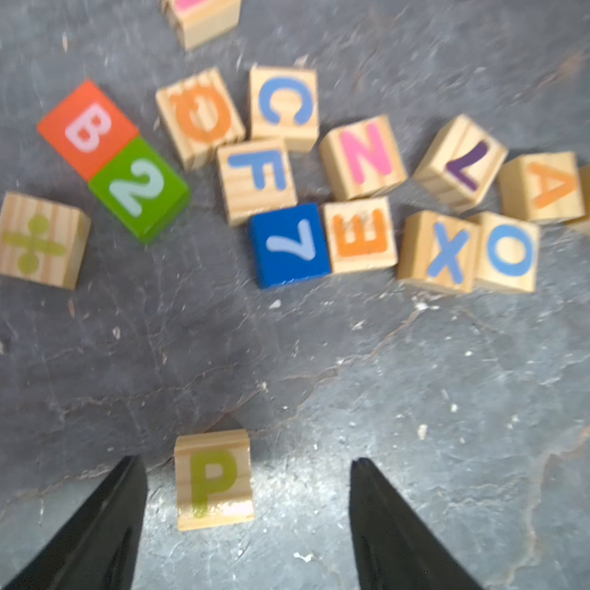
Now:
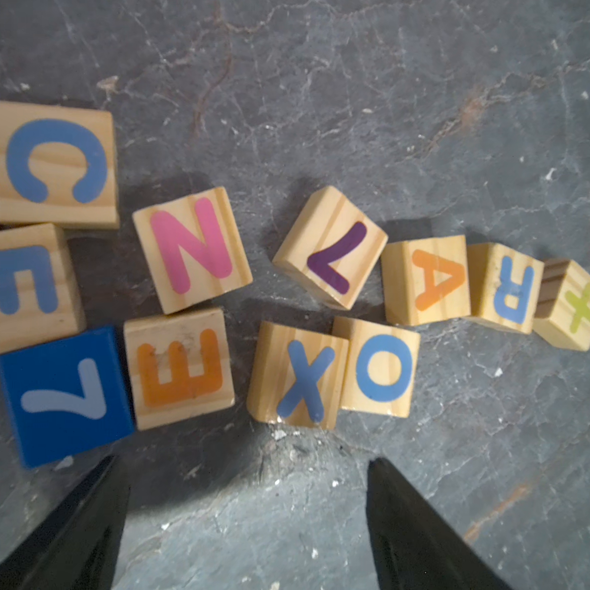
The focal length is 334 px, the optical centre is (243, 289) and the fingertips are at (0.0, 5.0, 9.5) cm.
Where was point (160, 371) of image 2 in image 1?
[347, 233]
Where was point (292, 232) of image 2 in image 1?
[431, 148]
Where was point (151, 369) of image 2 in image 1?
[341, 231]
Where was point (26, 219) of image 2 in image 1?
[268, 134]
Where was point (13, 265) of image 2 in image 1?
[262, 160]
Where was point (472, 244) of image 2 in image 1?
[580, 163]
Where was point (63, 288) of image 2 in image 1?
[289, 176]
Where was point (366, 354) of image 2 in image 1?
[495, 238]
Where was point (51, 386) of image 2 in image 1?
[283, 235]
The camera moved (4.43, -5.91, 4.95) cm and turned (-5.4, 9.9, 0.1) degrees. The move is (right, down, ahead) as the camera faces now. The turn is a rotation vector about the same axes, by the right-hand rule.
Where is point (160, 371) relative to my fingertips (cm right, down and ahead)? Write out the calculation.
Match in image 1: (347, 233)
Lens distortion: small
Corrected for the turn = (347, 233) rotated by (5.4, -9.9, -0.1) degrees = (288, 203)
Parallax in y = 203 - 371 = -168 px
Pixels from centre = 203 - 289 = -86 px
Depth = (focal length * move down - pixels from centre * move ahead) / parallax = (334 * (-5.91) - (-86) * 4.95) / (-168) = (-1973.94 - (-425.7)) / (-168) = -1548.24 / (-168) = 9.2 cm
Right of the camera ≈ -2.3 cm
Down from the camera ≈ 2.1 cm
From the fingertips = (right, down, depth) - fingertips = (-2.3, 2.1, 9.2) - (0.0, 5.0, 9.5) = (-2.3, -2.9, -0.3) cm
Would closing now pinch that exact spot? no
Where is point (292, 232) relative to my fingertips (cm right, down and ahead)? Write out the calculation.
Match in image 1: (431, 148)
Lens distortion: small, but non-square pixels can throw off triangulation
Depth ≈ 11.9 cm
Right of the camera = (x - centre x) * depth / focal length = (292 - 243) * 11.9 / 334 = 1.7 cm
Down from the camera = (y - centre y) * depth / focal length = (232 - 289) * 11.9 / 334 = -2.0 cm
From the fingertips = (right, down, depth) - fingertips = (1.7, -2.0, 11.9) - (0.0, 5.0, 9.5) = (1.7, -7.0, 2.4) cm
Would closing now pinch that exact spot? no
